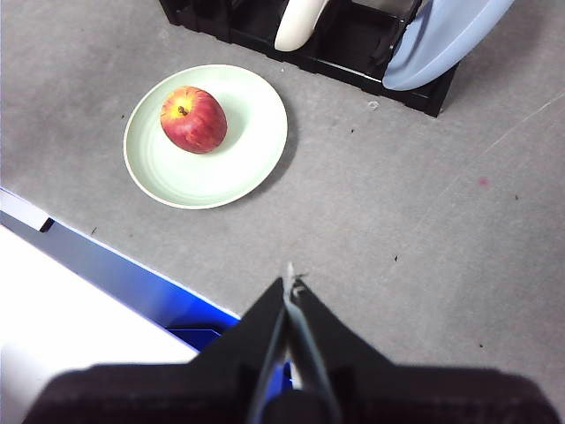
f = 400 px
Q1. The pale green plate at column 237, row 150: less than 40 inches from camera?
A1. Yep

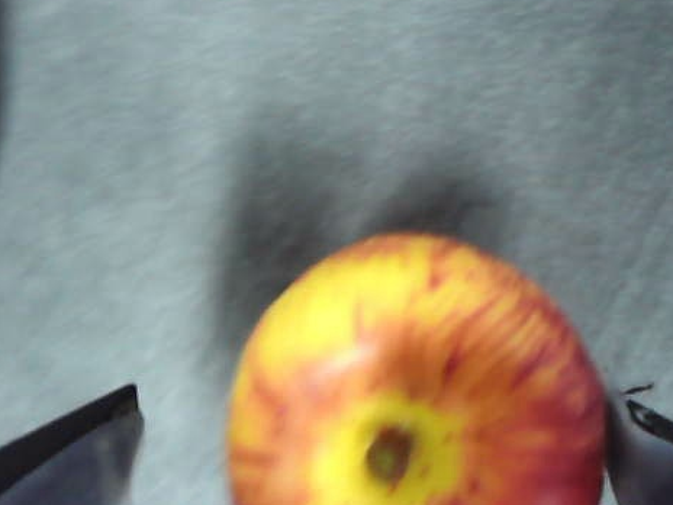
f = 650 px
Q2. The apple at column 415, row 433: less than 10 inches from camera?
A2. Yep

